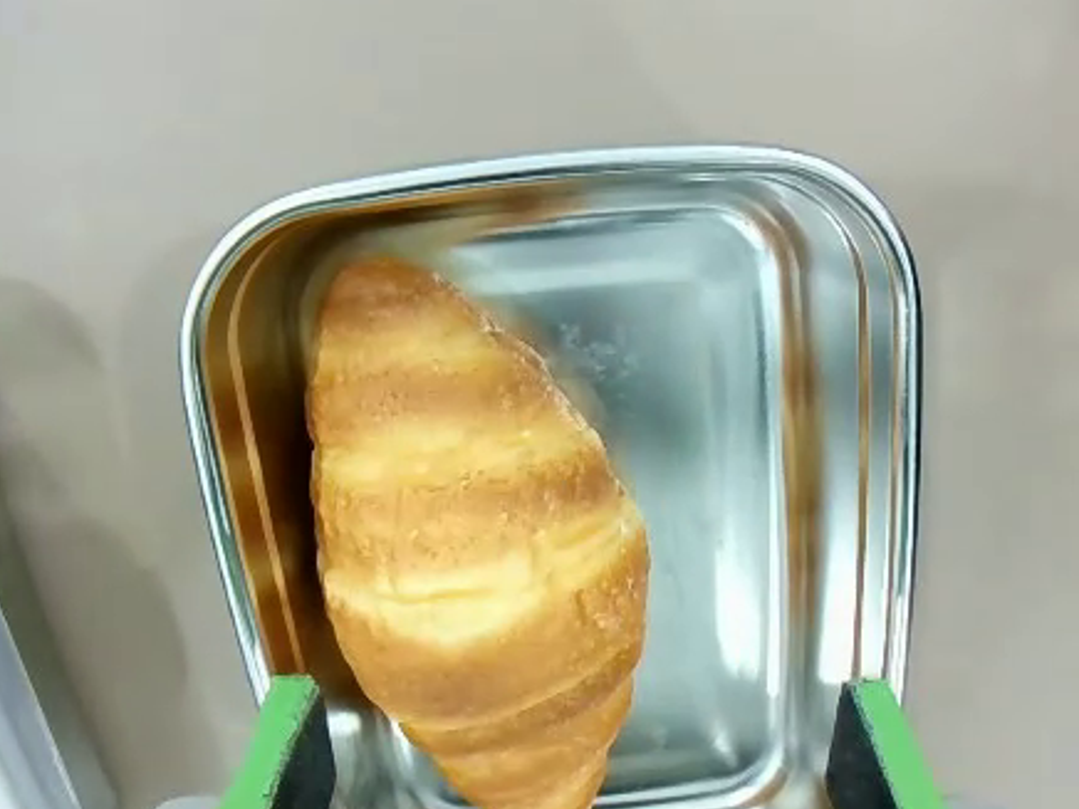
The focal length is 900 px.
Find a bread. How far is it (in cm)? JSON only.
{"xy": [473, 540], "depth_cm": 16.4}
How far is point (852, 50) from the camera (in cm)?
18.3
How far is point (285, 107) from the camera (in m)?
0.182
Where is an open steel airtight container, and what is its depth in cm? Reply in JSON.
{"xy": [879, 355], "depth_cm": 15.6}
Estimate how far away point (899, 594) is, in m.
0.166
